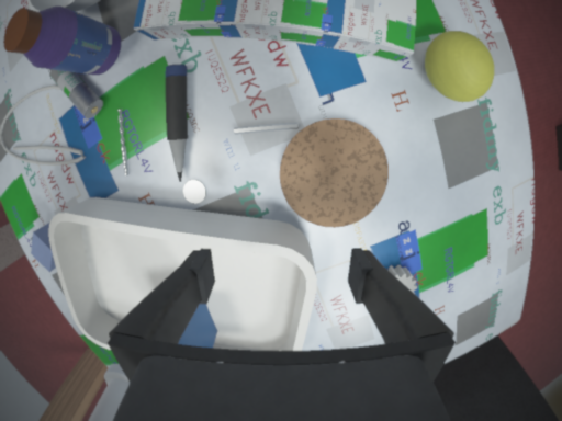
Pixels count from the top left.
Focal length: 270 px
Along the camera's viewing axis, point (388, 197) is 21.3 centimeters out.
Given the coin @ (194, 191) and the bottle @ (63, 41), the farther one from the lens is the coin.
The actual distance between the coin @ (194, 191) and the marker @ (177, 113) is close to 6.6 centimeters.
